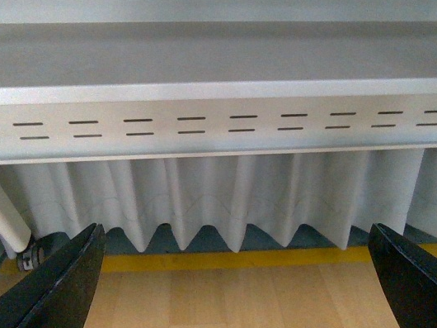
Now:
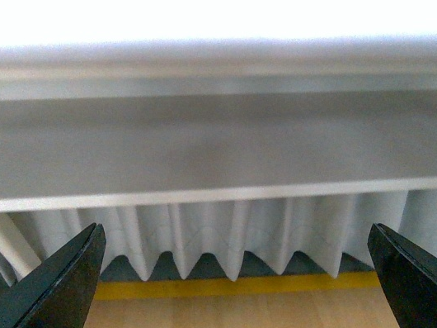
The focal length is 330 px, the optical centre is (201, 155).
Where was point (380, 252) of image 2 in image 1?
on the gripper
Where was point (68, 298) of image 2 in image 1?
on the gripper
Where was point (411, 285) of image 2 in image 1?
on the gripper
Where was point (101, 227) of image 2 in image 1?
on the gripper
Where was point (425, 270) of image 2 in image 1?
on the gripper
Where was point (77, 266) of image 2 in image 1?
on the gripper
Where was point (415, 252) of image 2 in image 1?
on the gripper
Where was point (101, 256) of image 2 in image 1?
on the gripper
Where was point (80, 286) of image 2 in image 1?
on the gripper
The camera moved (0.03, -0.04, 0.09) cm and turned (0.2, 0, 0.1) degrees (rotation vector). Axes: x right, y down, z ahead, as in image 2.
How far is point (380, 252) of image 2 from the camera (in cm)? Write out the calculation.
Same point in image 1: it moves with the camera, so can't triangulate
Depth ≈ 9.4 cm
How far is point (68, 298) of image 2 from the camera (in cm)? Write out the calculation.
Same point in image 1: it moves with the camera, so can't triangulate
Depth ≈ 7.8 cm
